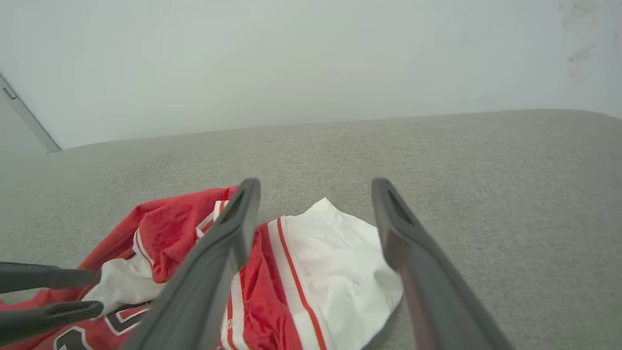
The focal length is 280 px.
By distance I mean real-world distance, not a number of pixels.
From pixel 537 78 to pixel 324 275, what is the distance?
0.597 m

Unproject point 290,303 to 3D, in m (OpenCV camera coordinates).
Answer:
(-0.014, 0.084, 0.183)

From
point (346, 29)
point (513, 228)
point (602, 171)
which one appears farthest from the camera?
point (346, 29)

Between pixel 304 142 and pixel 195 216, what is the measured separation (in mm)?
234

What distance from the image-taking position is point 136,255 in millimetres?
229

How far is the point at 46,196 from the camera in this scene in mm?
427

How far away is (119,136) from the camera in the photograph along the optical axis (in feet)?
2.664

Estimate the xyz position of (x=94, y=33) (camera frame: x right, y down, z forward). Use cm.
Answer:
(-50.4, -33.0, 62.5)

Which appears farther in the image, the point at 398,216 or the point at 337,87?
the point at 337,87

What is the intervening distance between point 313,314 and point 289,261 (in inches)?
1.99

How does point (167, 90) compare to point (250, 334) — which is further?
point (167, 90)

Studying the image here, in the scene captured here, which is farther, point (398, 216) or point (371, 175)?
point (371, 175)

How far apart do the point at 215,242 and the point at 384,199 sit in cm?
5.4

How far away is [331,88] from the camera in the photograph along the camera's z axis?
0.611 metres

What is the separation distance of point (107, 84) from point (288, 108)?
48.2 centimetres

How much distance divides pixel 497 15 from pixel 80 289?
0.687m

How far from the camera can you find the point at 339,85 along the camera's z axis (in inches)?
23.76

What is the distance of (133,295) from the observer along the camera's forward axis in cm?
21.4

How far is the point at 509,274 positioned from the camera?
0.215m

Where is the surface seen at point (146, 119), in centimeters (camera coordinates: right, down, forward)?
(-44.9, -15.1, 75.4)

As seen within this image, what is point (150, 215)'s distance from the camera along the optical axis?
215mm

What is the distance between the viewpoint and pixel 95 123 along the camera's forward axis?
31.44 inches

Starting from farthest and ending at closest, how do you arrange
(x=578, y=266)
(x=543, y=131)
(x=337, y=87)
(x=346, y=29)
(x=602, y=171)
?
(x=337, y=87)
(x=346, y=29)
(x=543, y=131)
(x=602, y=171)
(x=578, y=266)
